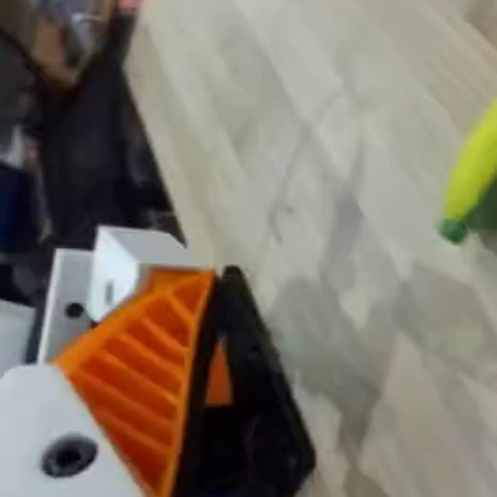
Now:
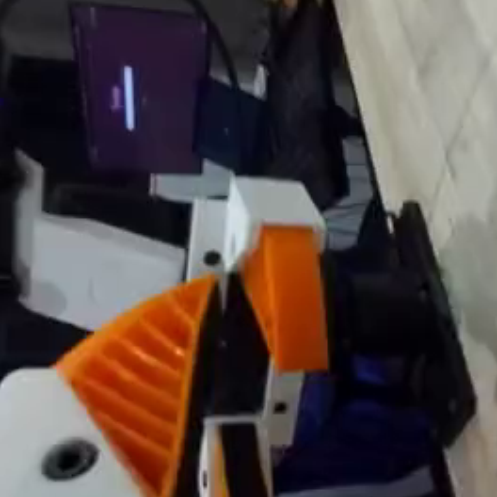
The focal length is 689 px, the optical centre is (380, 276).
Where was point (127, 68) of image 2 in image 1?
out of view
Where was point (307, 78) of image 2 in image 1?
[95, 146]
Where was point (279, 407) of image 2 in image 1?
hidden
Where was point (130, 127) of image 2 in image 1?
out of view
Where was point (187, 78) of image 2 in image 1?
out of view
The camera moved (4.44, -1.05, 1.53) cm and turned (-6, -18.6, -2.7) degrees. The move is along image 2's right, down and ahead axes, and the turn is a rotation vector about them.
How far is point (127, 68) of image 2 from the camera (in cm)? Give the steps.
Same point in image 1: out of view, so can't triangulate
Depth by eye ≈ 248.7 cm
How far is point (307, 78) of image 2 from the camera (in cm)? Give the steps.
Same point in image 1: (95, 146)
Lens distortion: small
With the camera's turn undone = (95, 146) rotated by (6, 18.6, 2.7) degrees = (337, 74)
Shift in x = 337 − 307 = 30 px
Pixels from centre = 337 − 380 = -43 px
Depth = (focal length × move right − pixels from centre × move ahead) ÷ shift = (689 × 4.44 − (-43) × 1.53) ÷ 30 = (3059.16 − (-65.79)) ÷ 30 = 3124.95 ÷ 30 = 104.2 cm
